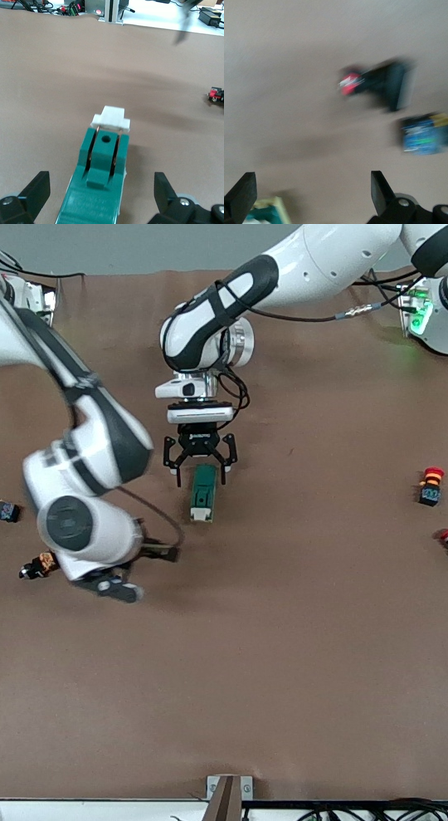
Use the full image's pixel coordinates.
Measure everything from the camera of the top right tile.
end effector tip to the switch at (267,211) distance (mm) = 141
